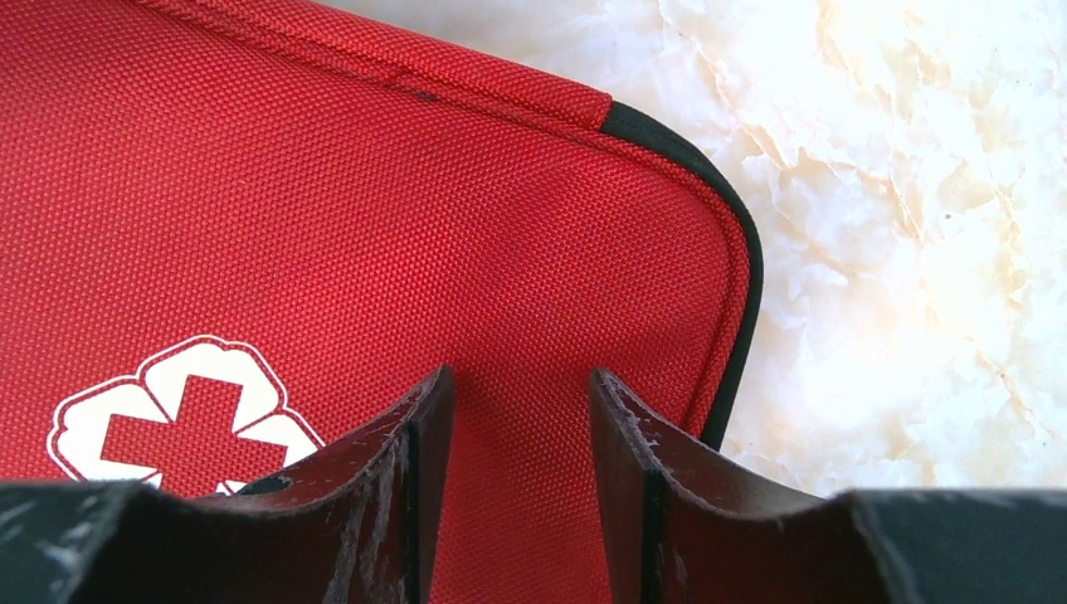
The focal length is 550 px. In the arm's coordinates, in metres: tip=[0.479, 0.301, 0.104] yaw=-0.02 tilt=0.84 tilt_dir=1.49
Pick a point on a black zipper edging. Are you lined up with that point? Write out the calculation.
Black zipper edging: pixel (632, 126)
Spot straight below the gripper: (519, 380)
Offset right in the picture ≈ 0.030 m
Offset up in the picture ≈ 0.070 m
Picture right, in the arm's axes = (cos(yaw), sin(yaw)) = (cos(-0.02), sin(-0.02)) = (1.000, -0.020)
Picture up, in the arm's axes = (-sin(yaw), cos(yaw)) = (0.020, 1.000)
Move = offset right × picture right + offset up × picture up = 0.030 × (1.000, -0.020) + 0.070 × (0.020, 1.000) = (0.031, 0.069) m
New position = tip + move = (0.479, 0.301) + (0.031, 0.069) = (0.510, 0.370) m
Length of the move = √(0.031² + 0.069²) = 0.076 m
Lined up (within 0.02 m)? 0.076 ≥ 0.02, so no
